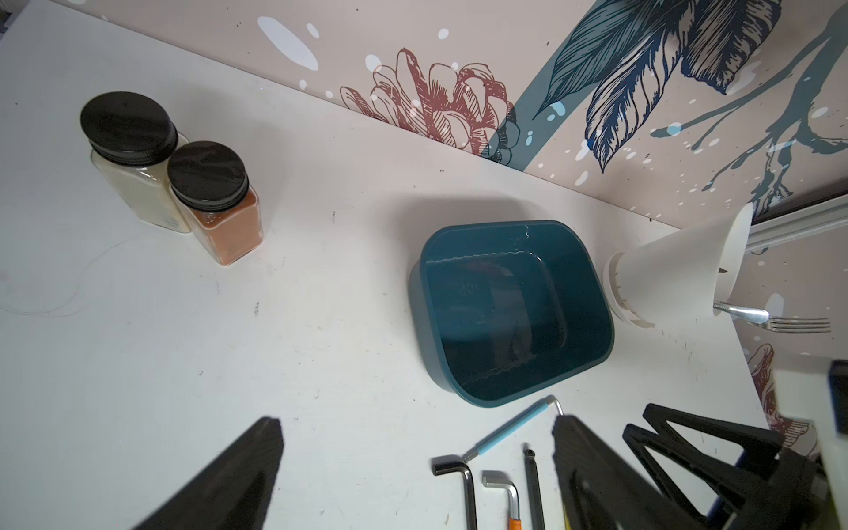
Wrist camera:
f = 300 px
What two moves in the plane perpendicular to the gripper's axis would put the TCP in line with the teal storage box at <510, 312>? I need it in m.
Shift 0.118 meters to the right and 0.142 meters down.
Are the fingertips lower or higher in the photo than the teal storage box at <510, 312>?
In the photo, the fingertips appear lower than the teal storage box at <510, 312>.
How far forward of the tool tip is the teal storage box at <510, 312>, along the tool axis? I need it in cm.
Roughly 25.1 centimeters.
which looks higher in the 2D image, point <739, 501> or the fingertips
The fingertips are higher in the 2D image.
